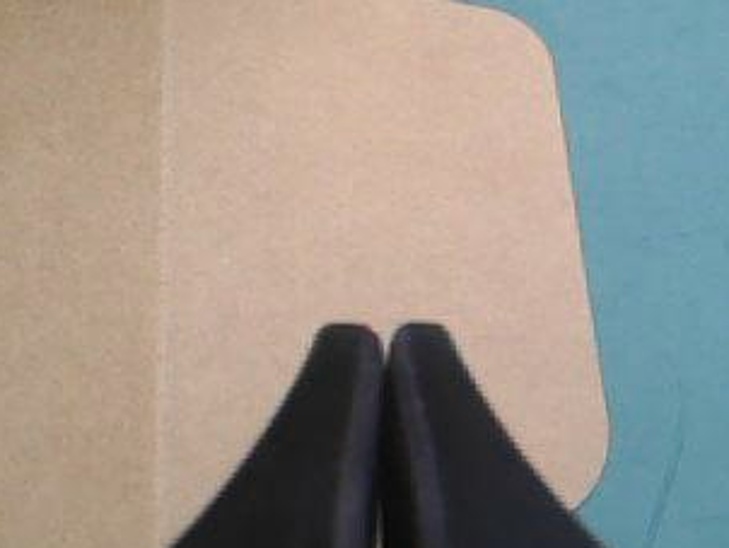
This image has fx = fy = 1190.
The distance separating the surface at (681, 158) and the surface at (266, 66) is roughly 104 millimetres.
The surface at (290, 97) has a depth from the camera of 292 millimetres.
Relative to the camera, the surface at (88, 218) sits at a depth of 284 millimetres.
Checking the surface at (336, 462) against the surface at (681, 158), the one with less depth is the surface at (336, 462).
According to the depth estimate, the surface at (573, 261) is 277 millimetres from the camera.
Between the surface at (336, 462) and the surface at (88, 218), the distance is 202 millimetres.
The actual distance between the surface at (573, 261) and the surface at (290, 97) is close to 79 millimetres.
